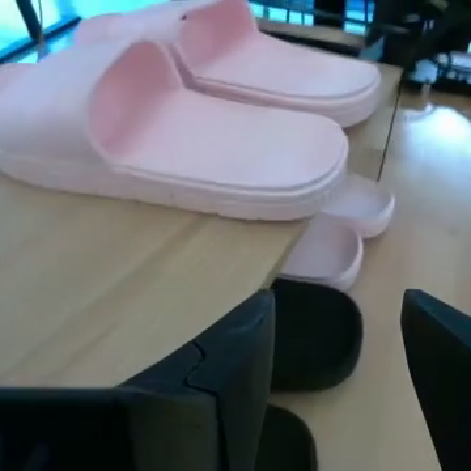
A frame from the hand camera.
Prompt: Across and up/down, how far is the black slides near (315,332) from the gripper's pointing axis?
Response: right: 0.7 cm / down: 12.3 cm

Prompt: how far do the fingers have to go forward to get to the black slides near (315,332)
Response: approximately 18.5 cm

